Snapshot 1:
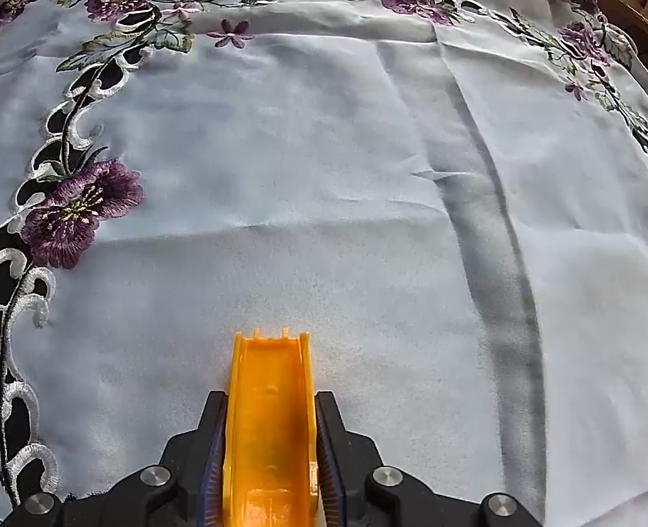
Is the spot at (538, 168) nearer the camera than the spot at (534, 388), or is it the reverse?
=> the spot at (534, 388)
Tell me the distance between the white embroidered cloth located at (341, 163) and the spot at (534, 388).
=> roughly 12.9cm
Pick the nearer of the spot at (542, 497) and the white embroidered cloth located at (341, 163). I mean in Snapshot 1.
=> the spot at (542, 497)
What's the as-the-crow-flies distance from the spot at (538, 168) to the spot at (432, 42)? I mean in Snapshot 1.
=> roughly 11.3cm
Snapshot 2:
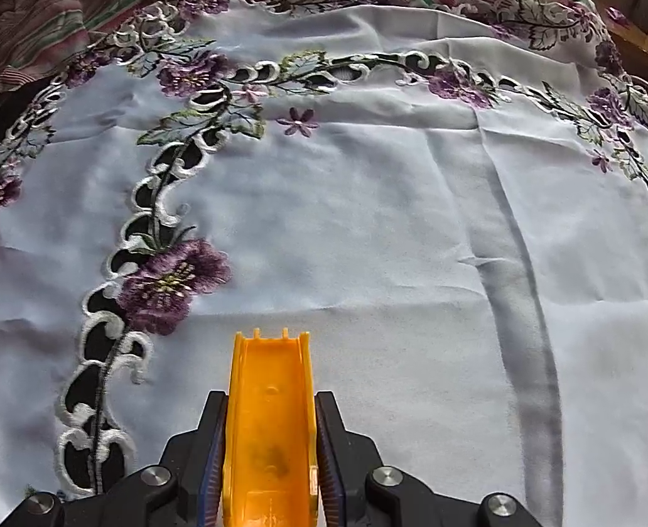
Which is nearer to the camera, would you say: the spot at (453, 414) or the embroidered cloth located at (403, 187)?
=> the spot at (453, 414)
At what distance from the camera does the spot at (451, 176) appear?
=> roughly 24.1cm
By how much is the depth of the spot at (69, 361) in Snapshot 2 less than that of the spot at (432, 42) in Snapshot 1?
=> 7.2cm
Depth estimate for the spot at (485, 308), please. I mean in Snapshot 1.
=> roughly 15.1cm
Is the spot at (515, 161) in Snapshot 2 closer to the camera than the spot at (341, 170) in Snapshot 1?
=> no
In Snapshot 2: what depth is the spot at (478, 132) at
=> roughly 26.9cm
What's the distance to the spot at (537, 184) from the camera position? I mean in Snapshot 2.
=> roughly 24.5cm
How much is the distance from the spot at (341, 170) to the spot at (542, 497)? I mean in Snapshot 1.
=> roughly 16.6cm
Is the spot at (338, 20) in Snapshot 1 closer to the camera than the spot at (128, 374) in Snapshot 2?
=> no
